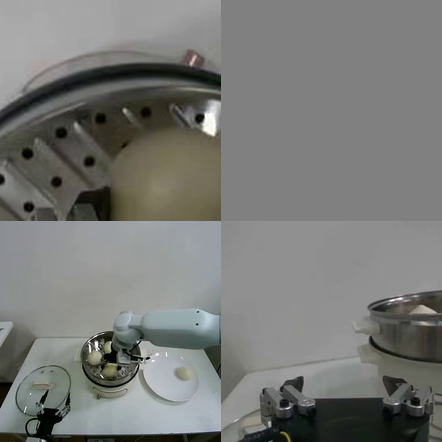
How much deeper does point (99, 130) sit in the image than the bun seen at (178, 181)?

5 cm, approximately.

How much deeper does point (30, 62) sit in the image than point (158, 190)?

18 cm, approximately.

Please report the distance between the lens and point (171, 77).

Maybe 22 cm.

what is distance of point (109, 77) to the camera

Estimated at 24 cm.

